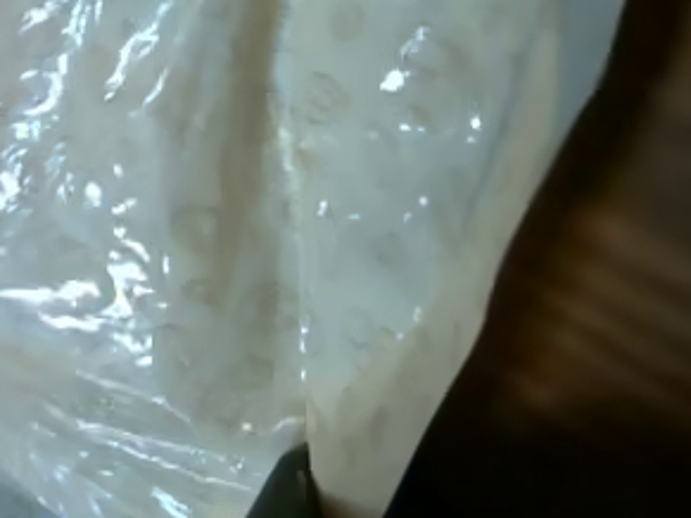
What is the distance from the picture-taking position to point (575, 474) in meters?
0.080

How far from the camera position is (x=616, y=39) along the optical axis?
66 mm

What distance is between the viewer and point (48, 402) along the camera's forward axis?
0.140 m

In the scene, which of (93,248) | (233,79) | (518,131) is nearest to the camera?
(518,131)

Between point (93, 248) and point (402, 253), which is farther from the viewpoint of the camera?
point (93, 248)

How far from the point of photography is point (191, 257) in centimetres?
11.0

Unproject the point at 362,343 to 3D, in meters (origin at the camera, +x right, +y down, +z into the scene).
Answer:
(0.002, 0.010, 0.094)

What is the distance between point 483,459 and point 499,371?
0.44 inches

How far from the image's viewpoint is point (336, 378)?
0.097 metres

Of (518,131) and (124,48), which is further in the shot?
(124,48)

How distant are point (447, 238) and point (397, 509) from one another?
2.8 centimetres

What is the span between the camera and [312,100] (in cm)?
9.1

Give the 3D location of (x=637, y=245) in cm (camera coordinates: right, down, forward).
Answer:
(2.6, -0.1, 6.9)

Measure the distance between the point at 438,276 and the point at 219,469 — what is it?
50 mm

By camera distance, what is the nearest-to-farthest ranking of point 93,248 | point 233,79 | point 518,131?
point 518,131, point 233,79, point 93,248

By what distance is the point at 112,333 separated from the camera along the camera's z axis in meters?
0.124

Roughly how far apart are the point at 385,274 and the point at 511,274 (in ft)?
0.054

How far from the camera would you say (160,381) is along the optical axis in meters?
0.120

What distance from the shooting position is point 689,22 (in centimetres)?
6.2

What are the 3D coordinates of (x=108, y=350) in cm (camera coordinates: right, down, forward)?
(-3.9, 1.5, 12.6)

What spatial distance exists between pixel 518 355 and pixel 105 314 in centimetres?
7.2

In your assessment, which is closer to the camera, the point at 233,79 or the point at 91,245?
the point at 233,79

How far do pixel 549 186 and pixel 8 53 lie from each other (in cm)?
10.5
